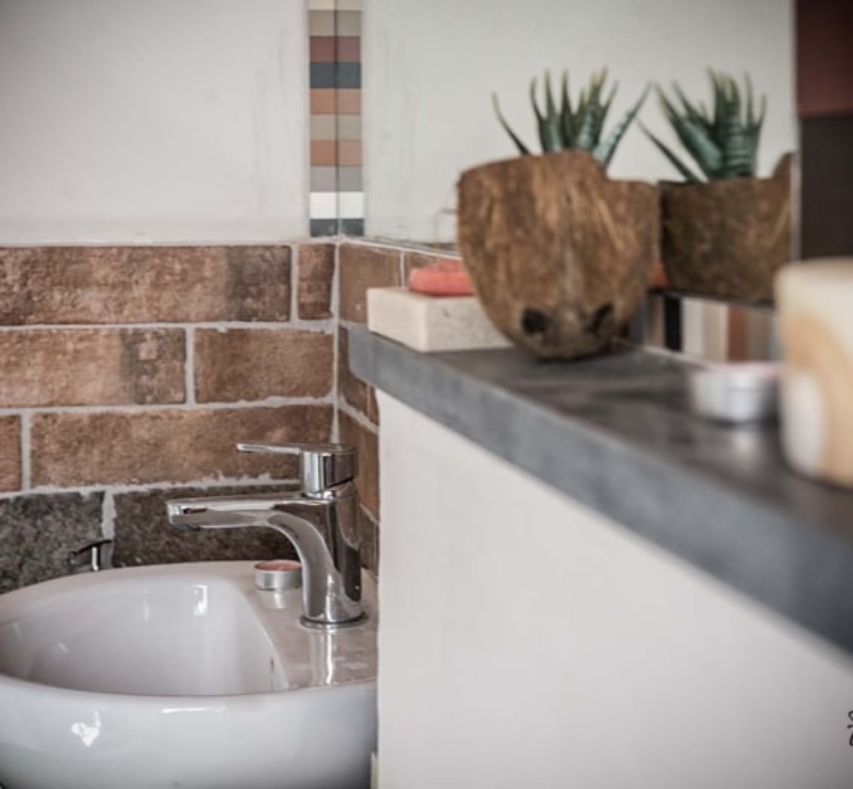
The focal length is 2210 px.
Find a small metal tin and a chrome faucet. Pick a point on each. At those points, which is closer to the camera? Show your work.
Small metal tin: pixel (735, 392), depth ≈ 99.9 cm
Chrome faucet: pixel (302, 525), depth ≈ 166.8 cm
Comparison: 99.9 < 166.8
Answer: small metal tin
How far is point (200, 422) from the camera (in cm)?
193.2
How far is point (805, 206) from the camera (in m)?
1.035
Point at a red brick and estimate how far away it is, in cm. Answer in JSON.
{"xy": [168, 444], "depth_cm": 192.8}
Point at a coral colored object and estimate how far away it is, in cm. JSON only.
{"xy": [441, 278], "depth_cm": 126.8}
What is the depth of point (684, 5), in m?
1.155
